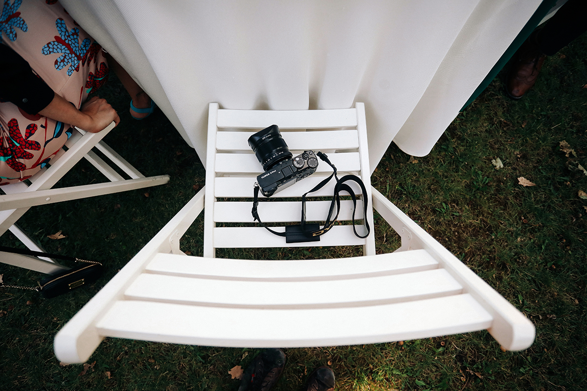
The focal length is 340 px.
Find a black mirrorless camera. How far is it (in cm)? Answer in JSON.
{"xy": [279, 161], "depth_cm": 65.3}
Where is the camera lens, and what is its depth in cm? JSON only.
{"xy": [269, 147], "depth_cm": 64.8}
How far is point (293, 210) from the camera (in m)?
0.71
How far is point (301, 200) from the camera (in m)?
0.74
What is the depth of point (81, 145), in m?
0.74
